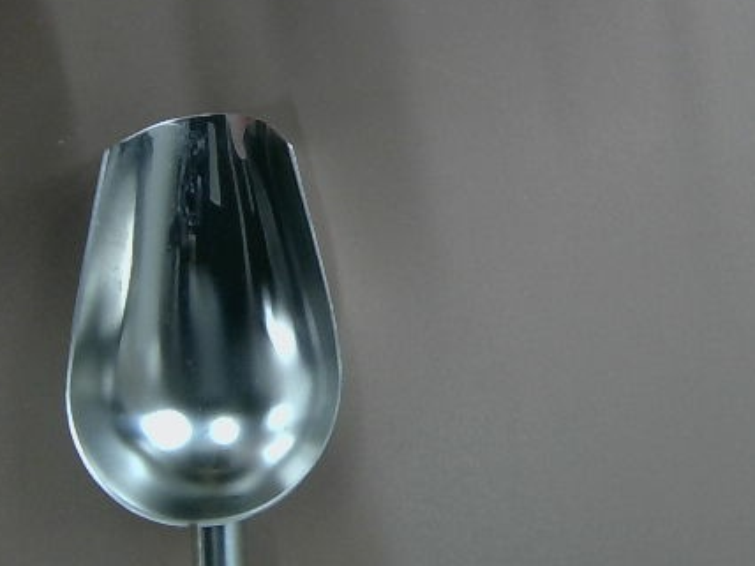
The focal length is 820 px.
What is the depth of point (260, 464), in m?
0.295
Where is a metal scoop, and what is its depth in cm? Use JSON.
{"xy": [207, 371], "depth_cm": 29.3}
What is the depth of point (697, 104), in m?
0.331
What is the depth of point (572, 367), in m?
0.337
